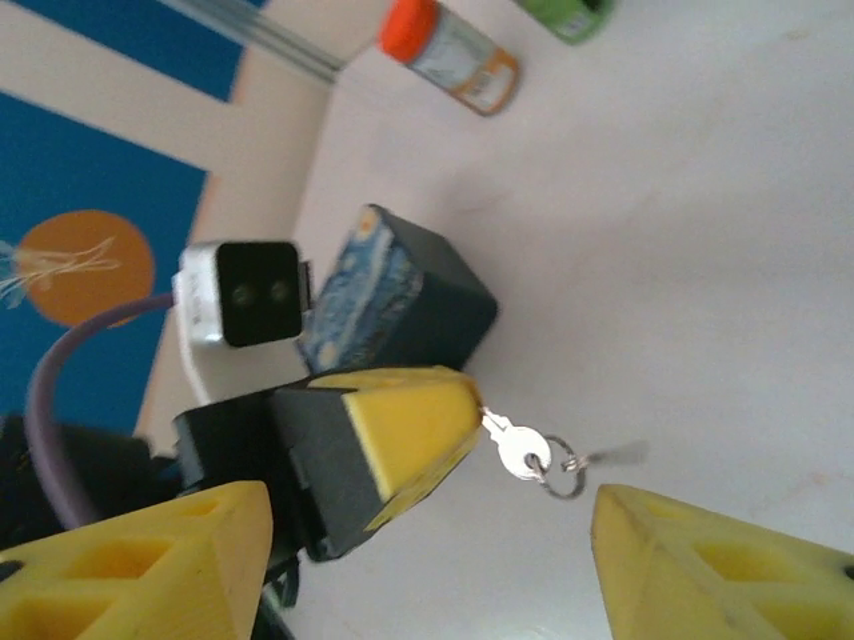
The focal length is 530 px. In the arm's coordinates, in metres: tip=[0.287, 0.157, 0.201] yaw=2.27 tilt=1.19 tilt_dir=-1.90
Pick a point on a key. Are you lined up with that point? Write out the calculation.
Key: at (517, 443)
Spot straight below the gripper: (820, 545)
Offset right in the image ≈ -0.031 m
Offset up in the image ≈ 0.025 m
Image right, in the arm's axes = (cos(yaw), sin(yaw)) = (cos(2.27), sin(2.27)) = (-0.644, 0.765)
Image up, in the arm's axes = (-sin(yaw), cos(yaw)) = (-0.765, -0.644)
Move = offset right × image right + offset up × image up = -0.031 × (-0.644, 0.765) + 0.025 × (-0.765, -0.644) = (0.001, -0.040) m
Target = tip + move = (0.287, 0.157) + (0.001, -0.040) = (0.288, 0.117) m
Length of the move = √(0.001² + (-0.040)²) = 0.040 m
Lined up (within 0.02 m)? 0.040 ≥ 0.02, so no
